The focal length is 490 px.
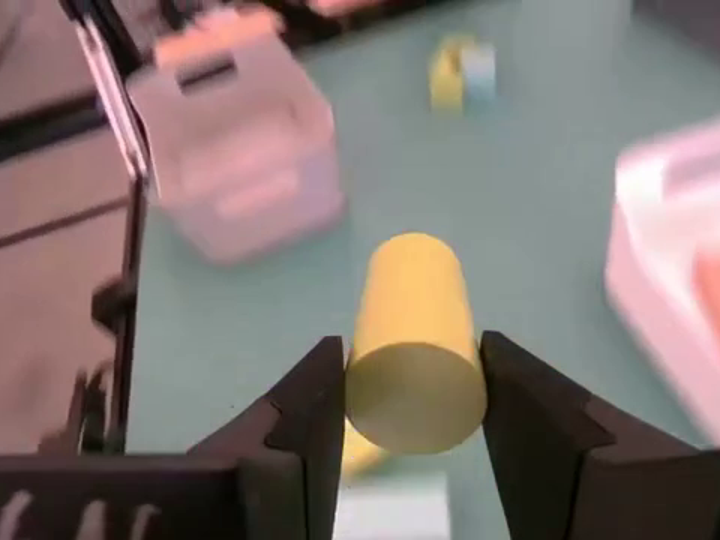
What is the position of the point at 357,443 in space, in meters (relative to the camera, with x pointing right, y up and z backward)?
(-0.001, -0.090, -0.253)

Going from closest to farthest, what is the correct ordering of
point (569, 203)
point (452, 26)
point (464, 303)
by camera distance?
point (464, 303) → point (569, 203) → point (452, 26)

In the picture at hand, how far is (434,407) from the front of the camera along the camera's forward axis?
3.68 inches

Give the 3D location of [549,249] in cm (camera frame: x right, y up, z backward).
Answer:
(12.5, 1.3, -32.0)

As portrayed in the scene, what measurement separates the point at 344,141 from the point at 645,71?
0.27 meters

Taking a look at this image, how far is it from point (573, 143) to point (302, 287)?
237 millimetres

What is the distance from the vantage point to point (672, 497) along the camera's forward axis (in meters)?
0.04

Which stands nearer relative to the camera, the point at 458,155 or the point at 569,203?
the point at 569,203

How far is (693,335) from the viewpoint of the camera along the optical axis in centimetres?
21.4

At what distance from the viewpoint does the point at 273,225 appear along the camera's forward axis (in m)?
0.35

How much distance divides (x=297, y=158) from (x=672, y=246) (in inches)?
9.57

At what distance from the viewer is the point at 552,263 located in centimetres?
31.3

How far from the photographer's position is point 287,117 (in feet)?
1.53

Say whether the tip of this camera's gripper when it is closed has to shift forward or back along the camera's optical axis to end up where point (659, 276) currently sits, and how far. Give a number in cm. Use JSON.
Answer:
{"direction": "forward", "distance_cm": 12.1}

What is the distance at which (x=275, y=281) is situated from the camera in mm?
349

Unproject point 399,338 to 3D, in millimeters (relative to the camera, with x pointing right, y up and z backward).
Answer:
(7, -13, -90)

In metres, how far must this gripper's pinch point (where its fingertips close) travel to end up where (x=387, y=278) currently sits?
0.02

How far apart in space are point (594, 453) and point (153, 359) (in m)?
0.32

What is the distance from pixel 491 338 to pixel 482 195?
0.907 feet

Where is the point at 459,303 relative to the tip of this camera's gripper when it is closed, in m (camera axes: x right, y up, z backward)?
(0.013, 0.011, 0.000)

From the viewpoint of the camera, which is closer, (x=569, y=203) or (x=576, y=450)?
(x=576, y=450)

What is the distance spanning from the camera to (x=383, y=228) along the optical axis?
36.1cm

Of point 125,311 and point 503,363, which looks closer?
point 503,363

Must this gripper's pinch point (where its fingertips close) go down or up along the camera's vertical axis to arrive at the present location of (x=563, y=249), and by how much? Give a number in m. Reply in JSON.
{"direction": "up", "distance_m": 0.032}

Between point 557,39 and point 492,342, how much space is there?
1.527 ft

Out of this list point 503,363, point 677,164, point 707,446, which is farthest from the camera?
point 677,164

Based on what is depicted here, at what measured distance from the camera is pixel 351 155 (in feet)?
1.38
